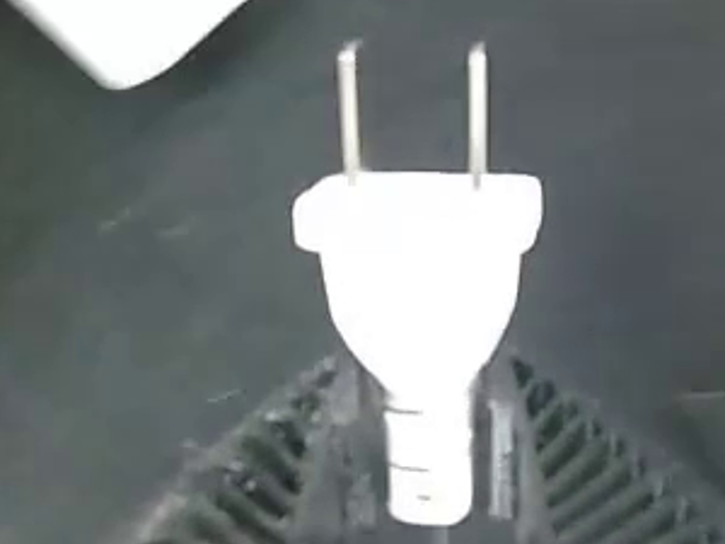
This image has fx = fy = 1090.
The surface at (586, 511) has a depth from the camera of 10.0 centimeters.
The camera is separated from the surface at (209, 421) by 21.6 centimeters.
The surface at (18, 194) sits 20.4 centimeters from the camera.
